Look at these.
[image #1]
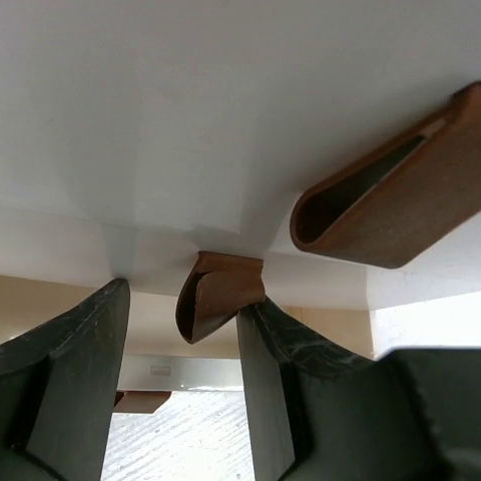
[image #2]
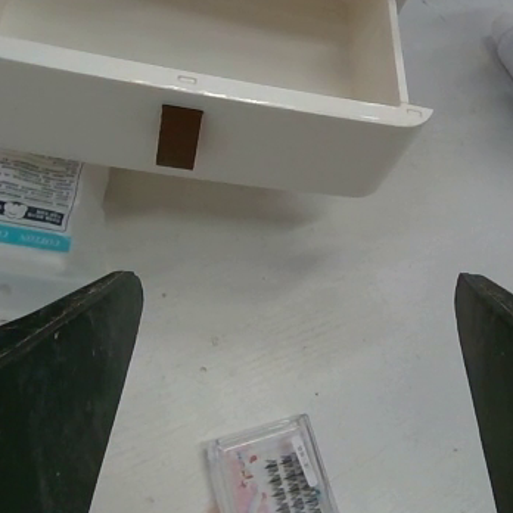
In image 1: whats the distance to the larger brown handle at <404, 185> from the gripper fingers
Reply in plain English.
The straight-line distance between the gripper tips and the larger brown handle at <404, 185> is 10.3 cm.
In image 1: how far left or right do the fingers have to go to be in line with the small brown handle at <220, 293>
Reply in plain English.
The left/right gap between the gripper fingers and the small brown handle at <220, 293> measures 1.3 cm to the right.
